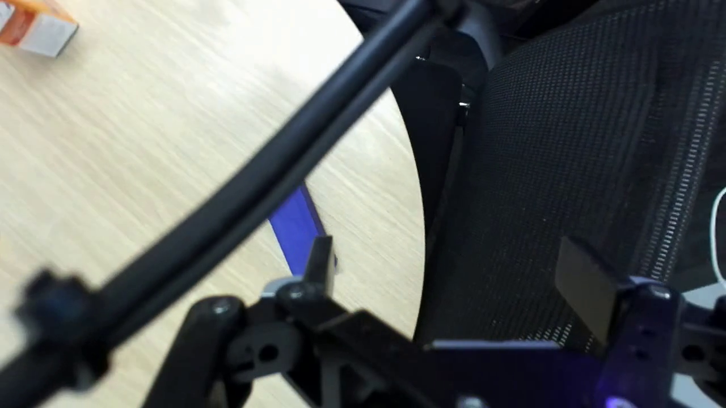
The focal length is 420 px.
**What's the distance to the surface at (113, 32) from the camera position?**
roughly 48.3 cm

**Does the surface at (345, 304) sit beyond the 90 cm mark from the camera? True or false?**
false

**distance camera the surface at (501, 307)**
roughly 39.8 cm

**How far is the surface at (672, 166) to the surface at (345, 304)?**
roughly 35.7 cm

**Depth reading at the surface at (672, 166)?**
roughly 27.9 cm

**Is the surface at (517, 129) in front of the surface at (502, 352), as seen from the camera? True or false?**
false

